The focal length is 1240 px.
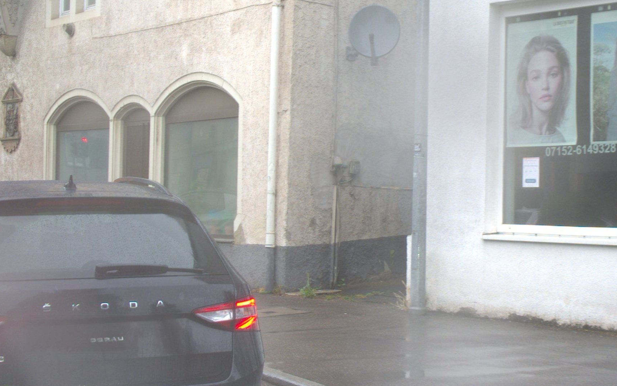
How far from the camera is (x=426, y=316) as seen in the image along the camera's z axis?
42.8 ft

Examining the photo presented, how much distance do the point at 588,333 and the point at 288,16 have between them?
5946 millimetres

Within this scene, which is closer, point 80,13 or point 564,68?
point 564,68

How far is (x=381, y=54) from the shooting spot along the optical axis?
1568 cm

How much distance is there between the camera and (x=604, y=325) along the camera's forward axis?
1167cm

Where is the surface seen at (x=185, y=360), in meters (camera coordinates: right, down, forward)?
(-0.53, 0.71, 5.33)

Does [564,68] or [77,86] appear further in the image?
[77,86]

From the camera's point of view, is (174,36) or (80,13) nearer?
(174,36)

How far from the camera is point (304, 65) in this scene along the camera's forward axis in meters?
15.5

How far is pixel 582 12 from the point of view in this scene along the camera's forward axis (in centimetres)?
1232

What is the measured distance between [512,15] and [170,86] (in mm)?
6625

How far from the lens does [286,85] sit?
15629mm

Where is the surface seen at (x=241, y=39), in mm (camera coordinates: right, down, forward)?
(-898, -2042, 16577)

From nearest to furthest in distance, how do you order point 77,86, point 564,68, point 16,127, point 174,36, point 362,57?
point 564,68
point 362,57
point 174,36
point 77,86
point 16,127

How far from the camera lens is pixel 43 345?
5.04m

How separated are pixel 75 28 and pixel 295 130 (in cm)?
643

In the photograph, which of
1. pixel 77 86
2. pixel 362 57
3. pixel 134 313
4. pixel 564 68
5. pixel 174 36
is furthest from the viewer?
pixel 77 86

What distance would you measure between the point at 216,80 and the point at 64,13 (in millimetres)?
5125

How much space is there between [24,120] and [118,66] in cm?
347

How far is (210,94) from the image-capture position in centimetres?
1737

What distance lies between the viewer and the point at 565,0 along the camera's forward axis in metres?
12.3

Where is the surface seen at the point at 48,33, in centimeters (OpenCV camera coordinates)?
(-449, -273, 2145)

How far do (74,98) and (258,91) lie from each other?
17.8 ft
